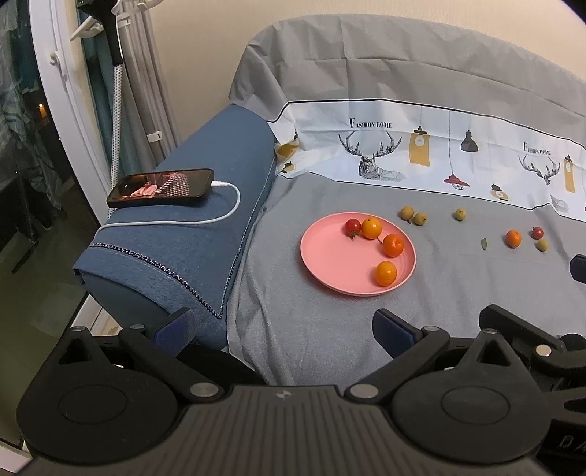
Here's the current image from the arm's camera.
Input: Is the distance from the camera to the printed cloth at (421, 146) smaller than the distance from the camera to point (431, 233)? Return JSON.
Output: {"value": false}
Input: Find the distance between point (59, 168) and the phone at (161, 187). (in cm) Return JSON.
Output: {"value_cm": 169.0}
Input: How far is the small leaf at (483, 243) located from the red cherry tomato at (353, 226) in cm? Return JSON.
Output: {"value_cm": 29.1}
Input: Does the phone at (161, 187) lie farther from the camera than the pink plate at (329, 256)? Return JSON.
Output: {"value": false}
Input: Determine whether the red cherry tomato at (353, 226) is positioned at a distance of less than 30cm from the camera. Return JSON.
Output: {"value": false}
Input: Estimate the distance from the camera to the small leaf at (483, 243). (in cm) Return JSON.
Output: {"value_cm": 45.9}
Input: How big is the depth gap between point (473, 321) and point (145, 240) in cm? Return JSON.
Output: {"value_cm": 4.5}
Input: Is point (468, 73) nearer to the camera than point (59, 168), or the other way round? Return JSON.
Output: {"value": "point (468, 73)"}
